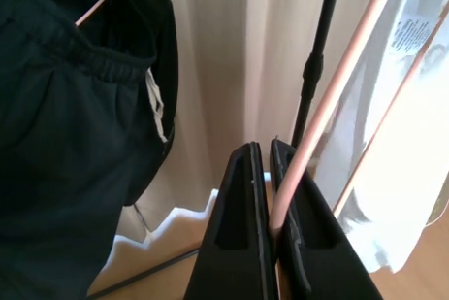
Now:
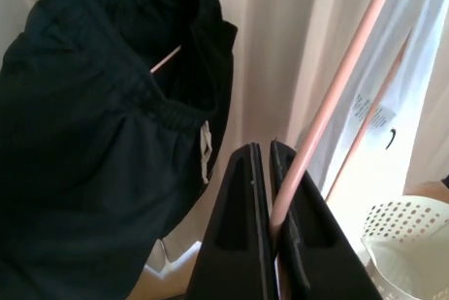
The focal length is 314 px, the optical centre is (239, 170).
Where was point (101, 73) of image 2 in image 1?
[9, 21]
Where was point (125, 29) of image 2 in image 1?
out of view
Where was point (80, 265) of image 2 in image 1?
[37, 236]
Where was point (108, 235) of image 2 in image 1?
[61, 202]
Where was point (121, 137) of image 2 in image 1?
[51, 94]
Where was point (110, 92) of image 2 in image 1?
[25, 44]
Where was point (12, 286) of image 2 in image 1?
out of view
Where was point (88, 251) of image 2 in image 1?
[43, 221]
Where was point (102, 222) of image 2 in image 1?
[51, 189]
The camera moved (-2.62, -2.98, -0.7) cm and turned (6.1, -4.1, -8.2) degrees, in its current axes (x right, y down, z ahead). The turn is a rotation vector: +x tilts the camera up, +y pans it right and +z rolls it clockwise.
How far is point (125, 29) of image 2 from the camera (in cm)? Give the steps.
Match in image 1: out of view, so can't triangulate
Depth: about 37.3 cm
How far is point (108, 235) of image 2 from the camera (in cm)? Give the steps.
Match in image 1: (61, 202)
Lens distortion: small
With the camera's turn undone = (61, 202) rotated by (-6.1, 4.1, 8.2) degrees = (83, 211)
Disparity in x = 83 - 108 = -25 px
Pixels from centre = 83 - 239 = -156 px
Depth = (focal length * move right - pixels from centre * move ahead) / disparity = (314 * (-2.62) - (-156) * (-0.7)) / (-25) = (-822.68 - 109.2) / (-25) = -931.88 / (-25) = 37.3 cm
